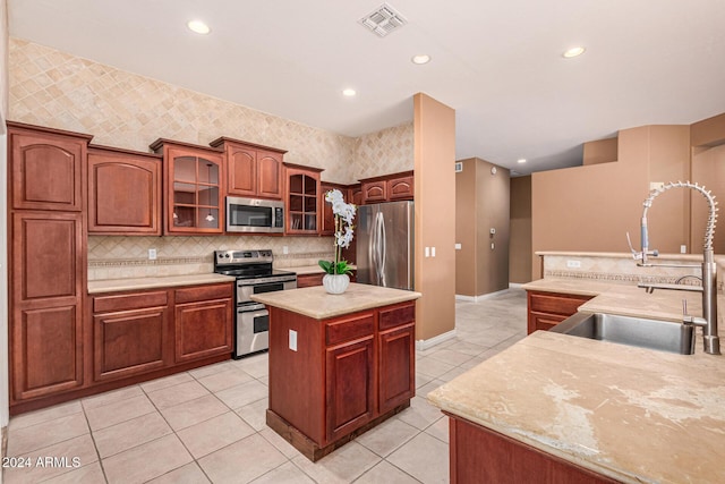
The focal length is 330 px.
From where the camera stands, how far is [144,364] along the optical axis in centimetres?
293

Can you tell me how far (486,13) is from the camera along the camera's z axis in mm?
2432

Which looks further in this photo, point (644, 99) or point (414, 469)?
point (644, 99)

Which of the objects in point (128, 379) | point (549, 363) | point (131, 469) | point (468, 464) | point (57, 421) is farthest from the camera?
point (128, 379)

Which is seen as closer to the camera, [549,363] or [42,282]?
[549,363]

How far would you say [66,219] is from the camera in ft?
8.48

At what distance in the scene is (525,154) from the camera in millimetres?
6523

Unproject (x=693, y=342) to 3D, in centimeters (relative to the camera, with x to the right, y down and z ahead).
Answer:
(140, 43, 139)

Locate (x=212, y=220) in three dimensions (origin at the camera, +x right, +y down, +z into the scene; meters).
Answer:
(-1.65, -0.24, 3.62)

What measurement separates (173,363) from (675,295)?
4053 mm

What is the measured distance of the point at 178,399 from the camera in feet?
8.79

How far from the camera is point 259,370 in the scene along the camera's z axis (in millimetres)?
3270

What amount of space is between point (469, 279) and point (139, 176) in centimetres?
586

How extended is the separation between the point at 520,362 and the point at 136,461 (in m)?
2.21

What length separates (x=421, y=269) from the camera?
12.4ft

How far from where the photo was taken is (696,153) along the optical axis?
184 inches

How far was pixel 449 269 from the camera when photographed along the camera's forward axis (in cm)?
422

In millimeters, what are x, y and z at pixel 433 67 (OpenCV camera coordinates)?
(690, -1701, 3207)

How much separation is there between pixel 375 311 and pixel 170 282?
6.75ft

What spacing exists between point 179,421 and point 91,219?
6.08ft

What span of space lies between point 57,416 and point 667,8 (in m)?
5.36

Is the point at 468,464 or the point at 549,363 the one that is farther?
the point at 549,363

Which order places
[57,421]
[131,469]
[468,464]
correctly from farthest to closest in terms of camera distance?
[57,421] > [131,469] > [468,464]
